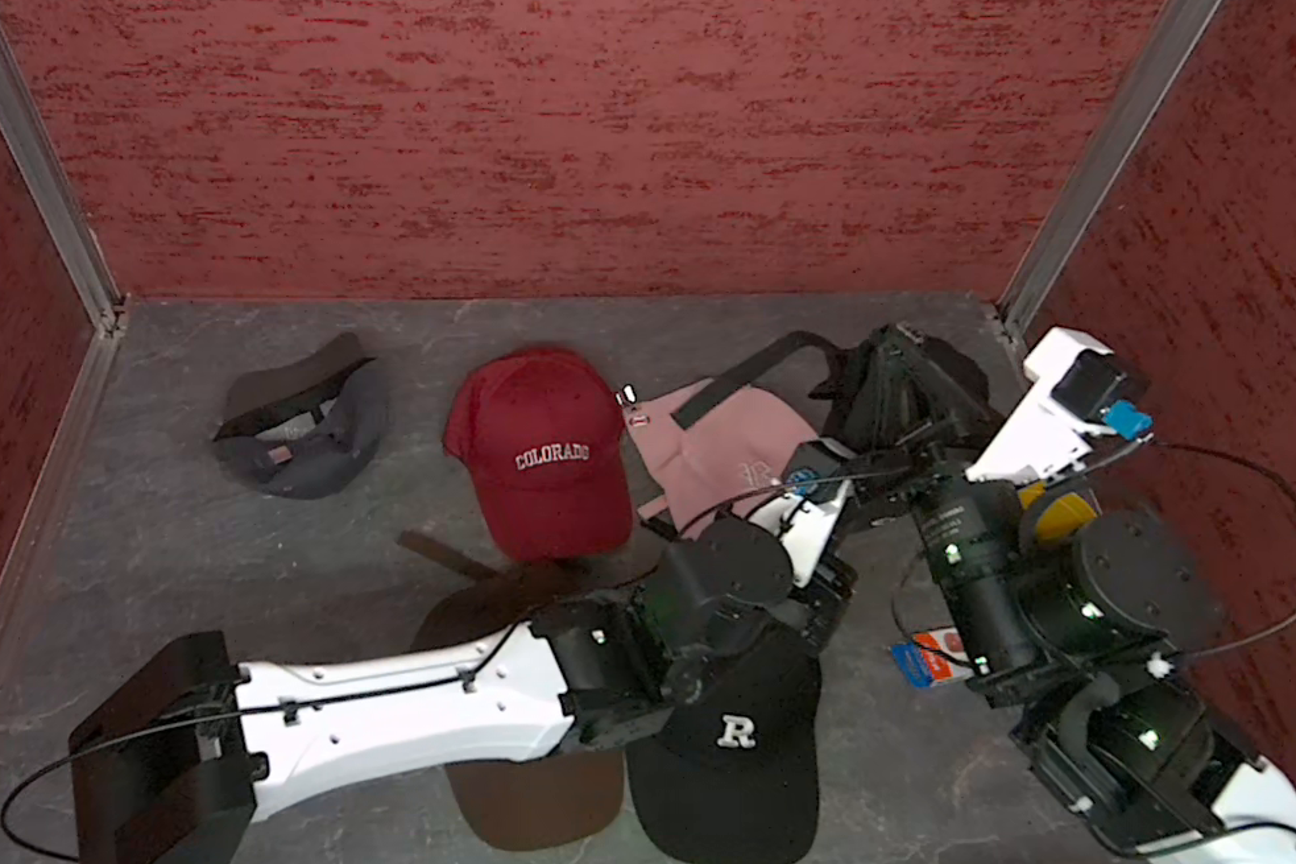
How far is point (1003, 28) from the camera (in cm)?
97.4
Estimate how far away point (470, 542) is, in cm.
102.4
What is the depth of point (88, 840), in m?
0.455
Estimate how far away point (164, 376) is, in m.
1.155
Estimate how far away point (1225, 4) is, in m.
0.915
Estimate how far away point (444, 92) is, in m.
1.022
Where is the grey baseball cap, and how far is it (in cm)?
(299, 426), 108.7 cm
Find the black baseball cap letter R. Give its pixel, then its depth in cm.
(735, 777), 84.8 cm
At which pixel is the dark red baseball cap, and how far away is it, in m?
(543, 442), 0.996 m
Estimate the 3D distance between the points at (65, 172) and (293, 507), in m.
0.484
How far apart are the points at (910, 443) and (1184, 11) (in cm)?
69.0
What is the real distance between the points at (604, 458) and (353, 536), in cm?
28.4
